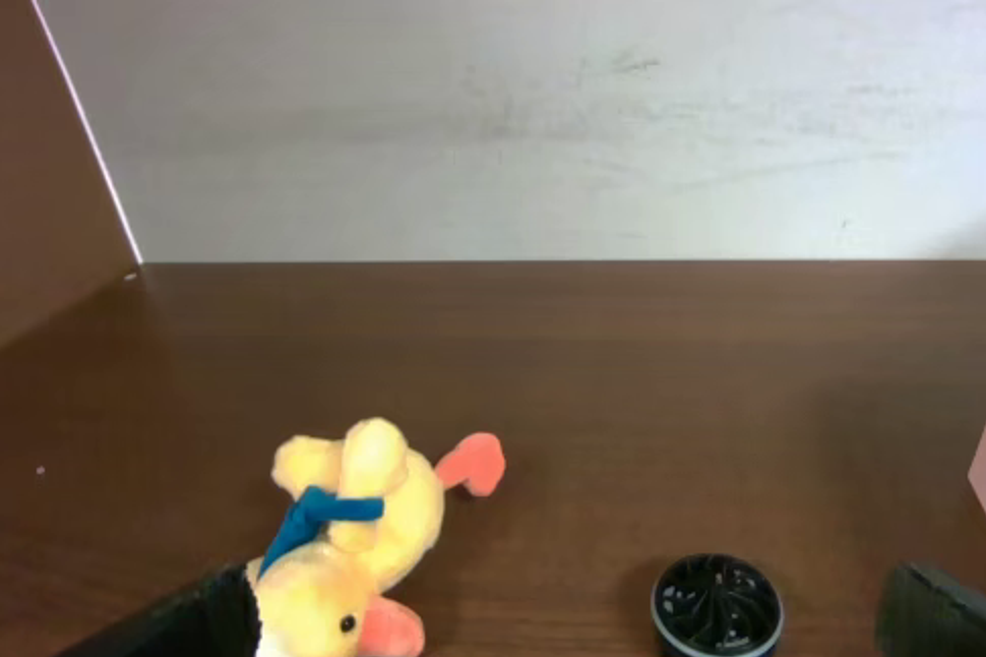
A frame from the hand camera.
Operator: Tell me whether the yellow plush duck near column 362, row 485 sits left of the fingers.
Robot: Yes
